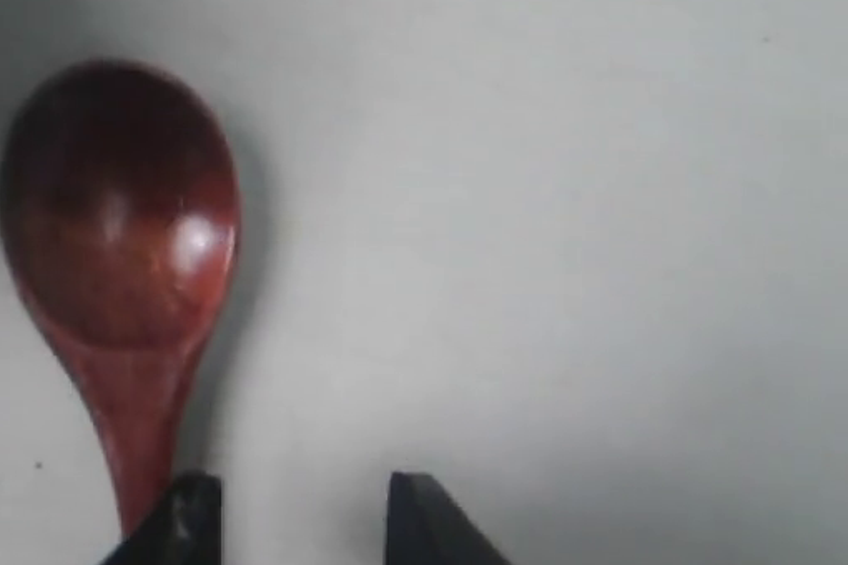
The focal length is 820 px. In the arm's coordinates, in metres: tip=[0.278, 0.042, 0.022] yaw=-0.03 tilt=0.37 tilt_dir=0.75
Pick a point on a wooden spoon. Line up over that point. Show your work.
Wooden spoon: pixel (118, 190)
Where the gripper would land: (249, 453)
Error right in the image: about -0.026 m
Error up in the image: about 0.050 m
Image right, in the arm's axes = (cos(yaw), sin(yaw)) = (cos(-0.03), sin(-0.03)) = (1.000, -0.030)
Image up, in the arm's axes = (-sin(yaw), cos(yaw)) = (0.030, 1.000)
Move = error right * image right + error up * image up = -0.026 * (1.000, -0.030) + 0.050 * (0.030, 1.000) = (-0.024, 0.051) m
Goal = tip + move = (0.278, 0.042) + (-0.024, 0.051) = (0.254, 0.093) m
Length of the move = sqrt((-0.024)^2 + 0.051^2) = 0.056 m
Lined up to begin with (within 0.02 m)? 0.056 >= 0.02, so no
